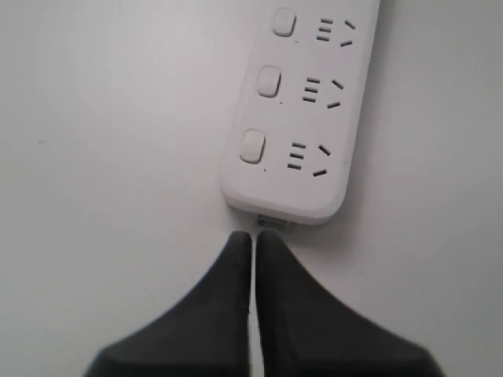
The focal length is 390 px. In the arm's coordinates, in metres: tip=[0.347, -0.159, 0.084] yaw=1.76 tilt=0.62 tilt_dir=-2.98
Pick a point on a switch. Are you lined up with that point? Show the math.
Switch: at (254, 139)
Where the gripper would land if lowered straight down: (249, 273)
Offset right in the image ≈ 0.002 m
Offset up in the image ≈ 0.071 m
Image right, in the arm's axes = (cos(yaw), sin(yaw)) = (cos(1.76), sin(1.76)) = (-0.188, 0.982)
Image up, in the arm's axes = (-sin(yaw), cos(yaw)) = (-0.982, -0.188)
Move = offset right × image right + offset up × image up = 0.002 × (-0.188, 0.982) + 0.071 × (-0.982, -0.188) = (-0.070, -0.011) m
New position = tip + move = (0.347, -0.159) + (-0.070, -0.011) = (0.277, -0.170) m
Distance to move = √((-0.070)² + (-0.011)²) = 0.071 m
Lined up (within 0.02 m)? 0.071 ≥ 0.02, so no
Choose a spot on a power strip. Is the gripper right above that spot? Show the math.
Power strip: at (287, 162)
Where the gripper would land if lowered straight down: (249, 273)
Offset right in the image ≈ 0.020 m
Offset up in the image ≈ 0.057 m
Image right, in the arm's axes = (cos(yaw), sin(yaw)) = (cos(1.76), sin(1.76)) = (-0.188, 0.982)
Image up, in the arm's axes = (-sin(yaw), cos(yaw)) = (-0.982, -0.188)
Move = offset right × image right + offset up × image up = 0.020 × (-0.188, 0.982) + 0.057 × (-0.982, -0.188) = (-0.060, 0.009) m
New position = tip + move = (0.347, -0.159) + (-0.060, 0.009) = (0.287, -0.150) m
Distance to move = √((-0.060)² + 0.009²) = 0.061 m
Lined up (within 0.02 m)? 0.061 ≥ 0.02, so no
